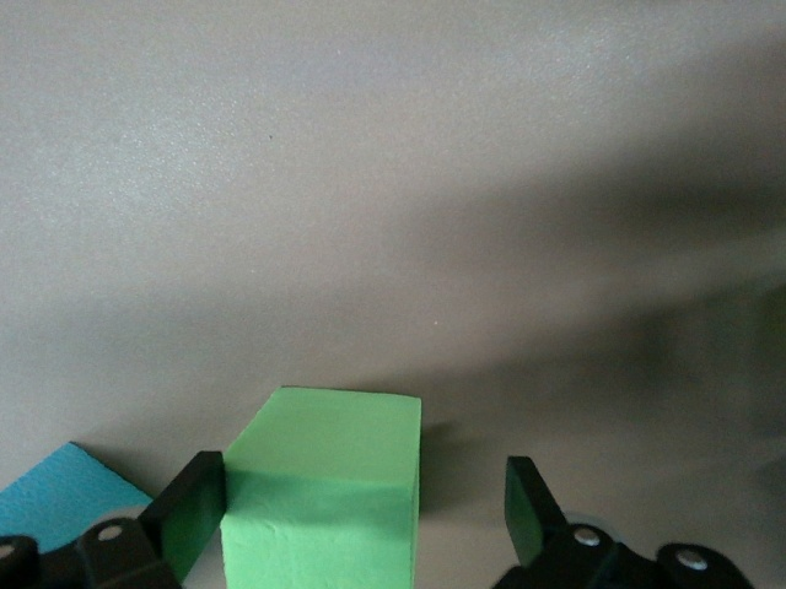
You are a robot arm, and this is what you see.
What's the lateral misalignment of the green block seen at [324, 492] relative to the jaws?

Left 0.4 inches

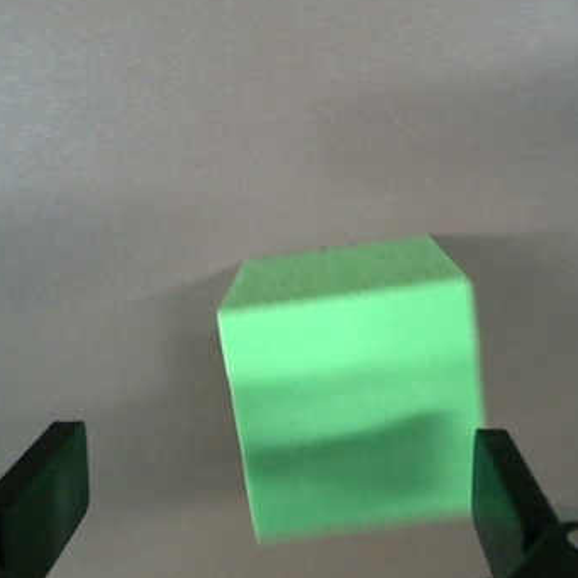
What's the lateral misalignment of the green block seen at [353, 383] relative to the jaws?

Right 0.7 inches

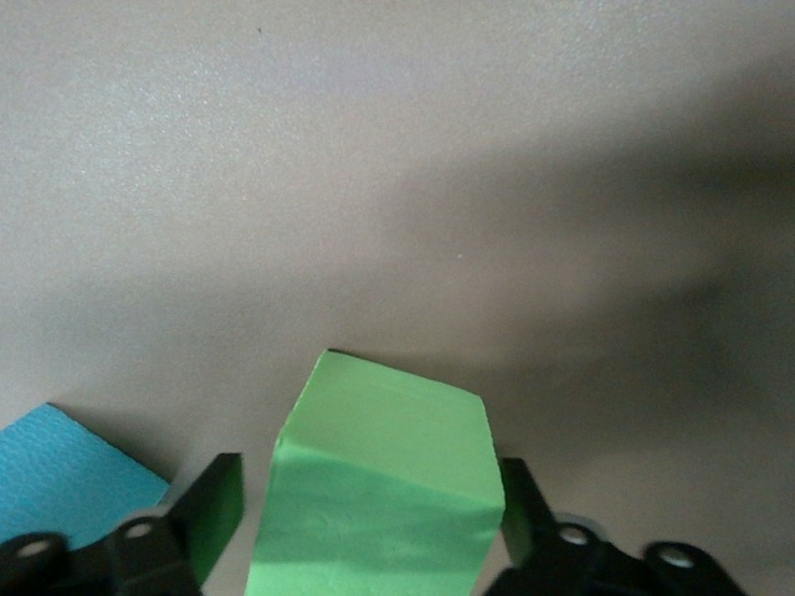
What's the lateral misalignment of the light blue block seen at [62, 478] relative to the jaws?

Left 4.2 inches

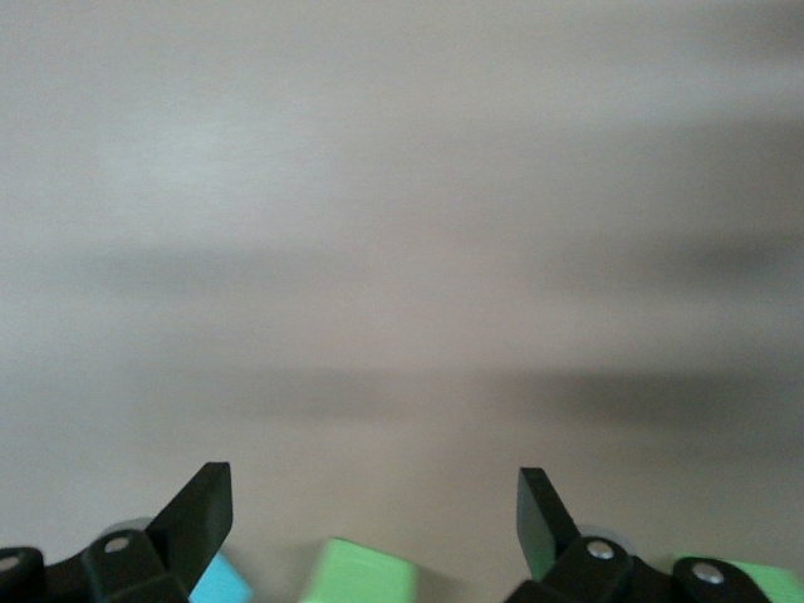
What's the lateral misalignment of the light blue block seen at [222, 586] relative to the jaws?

Left 4.7 inches

